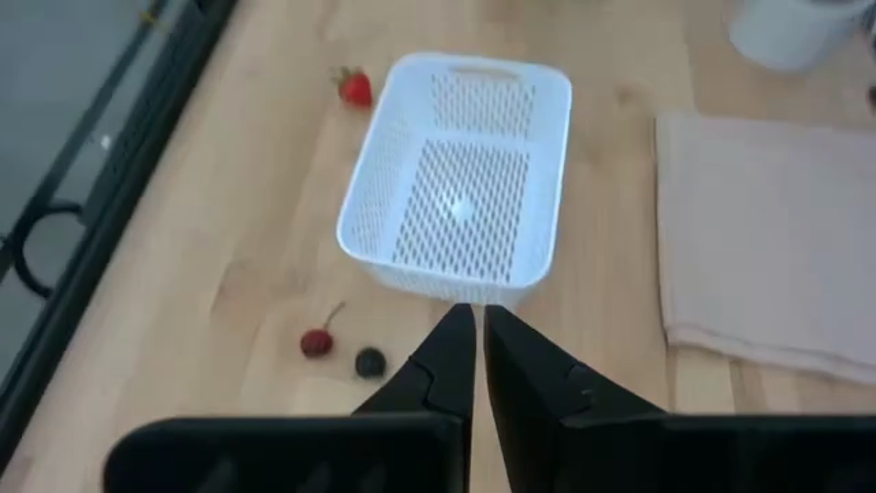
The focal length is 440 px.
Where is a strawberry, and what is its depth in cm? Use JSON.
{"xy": [353, 84], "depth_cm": 45.4}
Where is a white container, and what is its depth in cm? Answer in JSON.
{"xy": [786, 32], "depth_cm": 42.6}
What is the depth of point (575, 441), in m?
0.054
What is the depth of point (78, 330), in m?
0.378
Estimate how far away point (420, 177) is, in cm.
42.5
